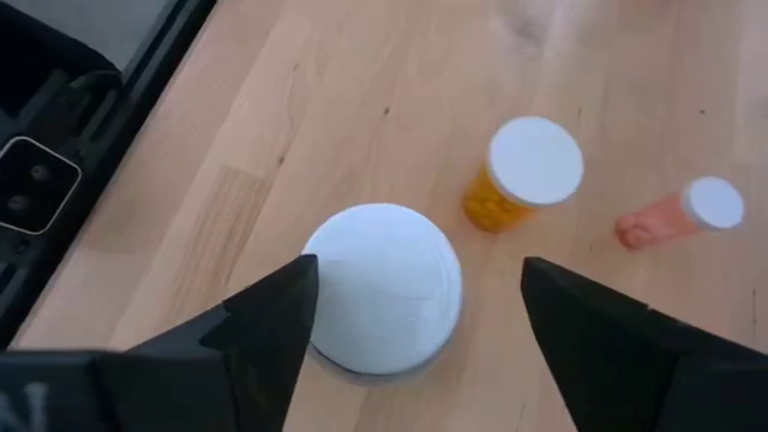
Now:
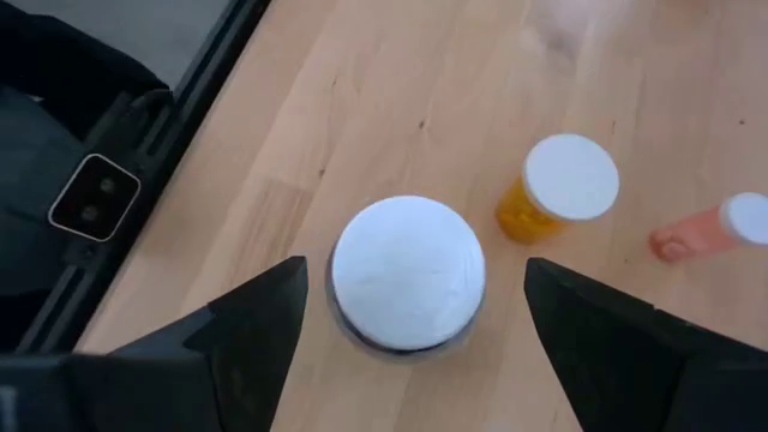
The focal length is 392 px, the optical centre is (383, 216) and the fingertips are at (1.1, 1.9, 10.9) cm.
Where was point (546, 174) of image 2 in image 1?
[511, 157]
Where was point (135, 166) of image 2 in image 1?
[74, 152]
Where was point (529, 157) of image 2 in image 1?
[494, 139]
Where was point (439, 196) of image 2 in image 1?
[405, 185]
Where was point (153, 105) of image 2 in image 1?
[96, 87]
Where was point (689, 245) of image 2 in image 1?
[652, 231]
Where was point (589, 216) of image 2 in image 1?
[555, 200]
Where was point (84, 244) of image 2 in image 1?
[14, 237]
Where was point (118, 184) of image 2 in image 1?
[53, 171]
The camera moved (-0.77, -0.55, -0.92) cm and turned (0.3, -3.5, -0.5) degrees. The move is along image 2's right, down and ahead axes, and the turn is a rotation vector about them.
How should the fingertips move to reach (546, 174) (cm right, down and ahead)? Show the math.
In image 1: (511, 157)
Lens distortion: small
Corrected for the turn = (511, 157) rotated by (-0.3, 3.5, 0.5) degrees = (538, 159)
Shift in y = 159 - 174 = -15 px
Pixels from centre = 159 - 216 = -57 px
Depth = (focal length * move down - pixels from centre * move ahead) / shift = (392 * (-0.55) - (-57) * (-0.92)) / (-15) = (-215.6 - 52.44) / (-15) = -268.04 / (-15) = 17.9 cm
Right of the camera = (x - centre x) * depth / focal length = (546 - 383) * 17.9 / 392 = 7.4 cm
Down from the camera = (y - centre y) * depth / focal length = (174 - 216) * 17.9 / 392 = -1.9 cm
Offset = (right, down, depth) - fingertips = (7.4, -1.9, 17.9) - (1.1, 1.9, 10.9) = (6.3, -3.8, 7.0) cm
Between the fingers? no
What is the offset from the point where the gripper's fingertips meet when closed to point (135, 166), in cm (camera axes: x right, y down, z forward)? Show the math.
In image 1: (74, 152)
Lens distortion: small
Corrected for the turn = (74, 152) rotated by (-0.3, 3.5, 0.5) degrees = (112, 154)
Shift in x = 112 - 135 = -23 px
Pixels from centre = 112 - 383 = -271 px
Depth = (focal length * move right - pixels from centre * move ahead) / shift = (392 * (-0.77) - (-271) * (-0.92)) / (-23) = (-301.84 - 249.32) / (-23) = -551.16 / (-23) = 24.0 cm
Right of the camera ~ -15.4 cm
Down from the camera ~ -3.1 cm
Offset = (right, down, depth) - fingertips = (-15.4, -3.1, 24.0) - (1.1, 1.9, 10.9) = (-16.5, -5.0, 13.1) cm
Between the fingers? no
